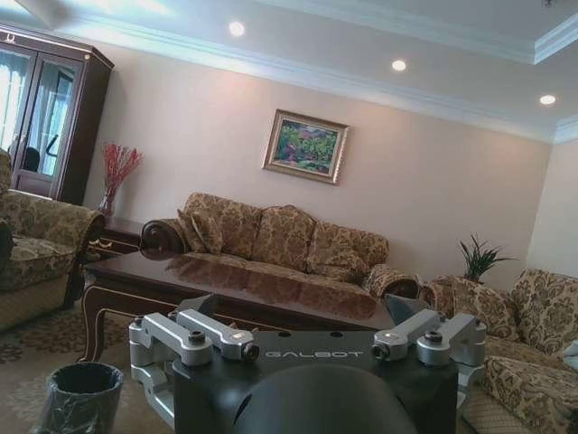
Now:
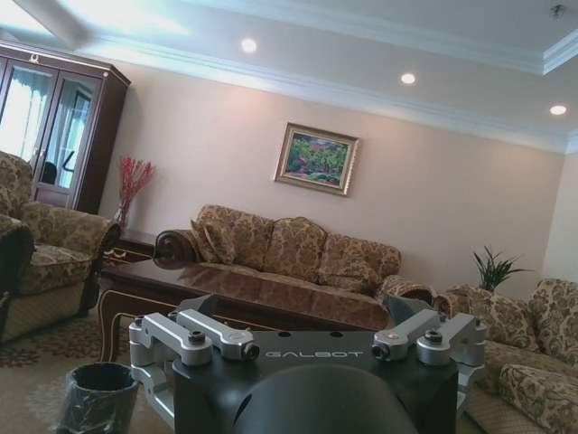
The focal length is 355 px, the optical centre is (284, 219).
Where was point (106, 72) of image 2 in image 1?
[87, 55]
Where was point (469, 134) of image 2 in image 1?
[459, 122]
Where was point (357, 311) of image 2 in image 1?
[344, 300]
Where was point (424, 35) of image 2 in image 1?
[416, 22]
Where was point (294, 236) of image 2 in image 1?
[283, 225]
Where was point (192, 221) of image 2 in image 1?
[179, 211]
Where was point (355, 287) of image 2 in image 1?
[342, 276]
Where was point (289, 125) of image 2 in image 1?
[278, 111]
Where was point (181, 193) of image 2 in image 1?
[168, 181]
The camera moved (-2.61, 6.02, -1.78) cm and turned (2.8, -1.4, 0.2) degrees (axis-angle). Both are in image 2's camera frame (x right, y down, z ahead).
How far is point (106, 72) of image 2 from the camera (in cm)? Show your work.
In image 1: (87, 55)
Lens distortion: small
Without the rotation = (87, 55) rotated by (-2.8, 1.4, -0.2) degrees = (102, 78)
Shift in y = 78 - 72 = 6 px, too small to triangulate
Estimated depth ≈ 340.7 cm
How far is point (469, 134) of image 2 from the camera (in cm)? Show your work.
In image 1: (459, 122)
Lens distortion: small
Without the rotation = (459, 122) rotated by (-2.8, 1.4, -0.2) degrees = (467, 139)
Shift in y = 139 - 134 = 5 px, too small to triangulate
Estimated depth ≈ 375.8 cm
